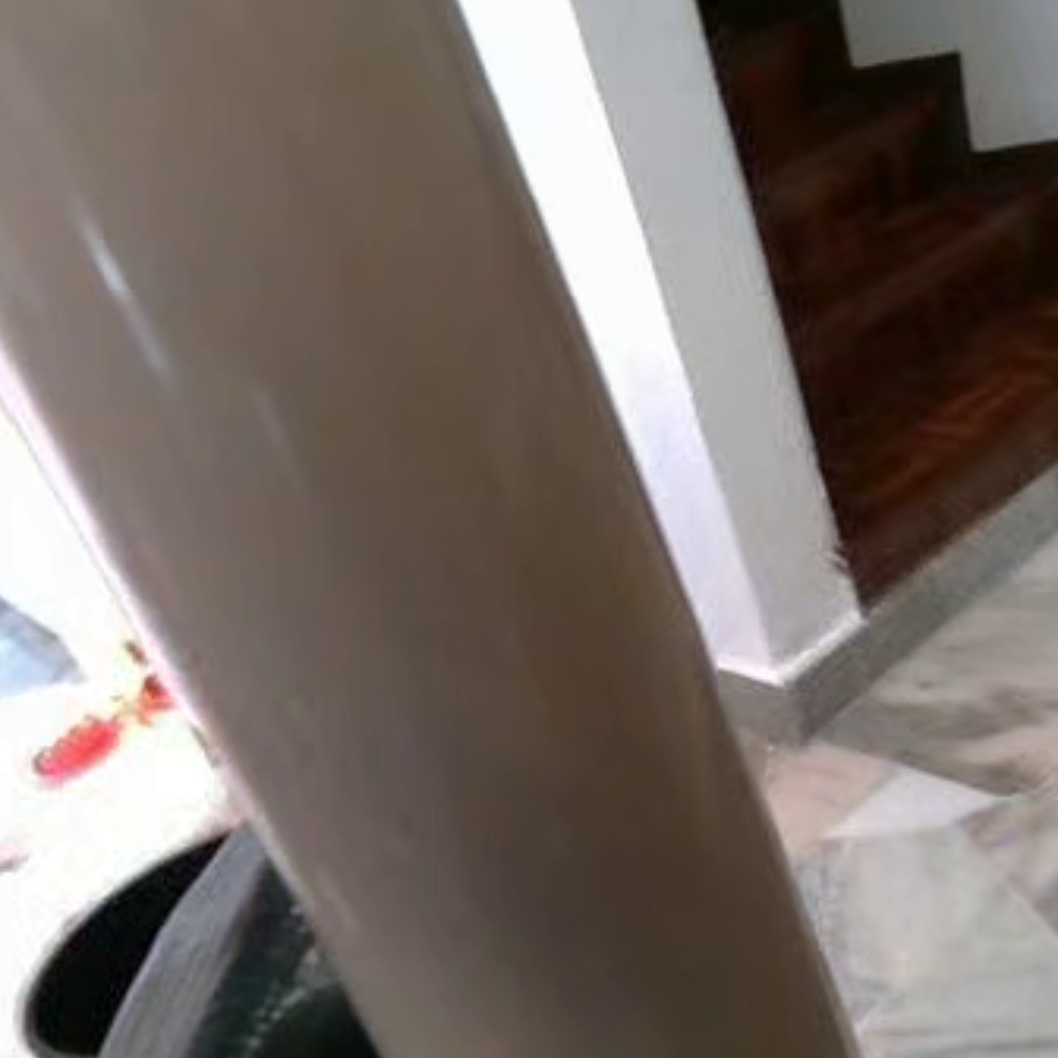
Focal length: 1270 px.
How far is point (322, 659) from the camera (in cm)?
6.1
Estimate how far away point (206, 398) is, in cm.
5.7
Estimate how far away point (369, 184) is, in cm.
5.7
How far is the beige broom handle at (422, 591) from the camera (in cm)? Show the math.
Real size: about 2.6 cm
Edge pixels: (195, 709), (637, 481)
Size in the image = sqrt((637 - 195)^2 + (709 - 481)^2) = 497 px
Distance = focal length * real size / size in the image = 1270 * 2.6 / 497 = 6.6 cm
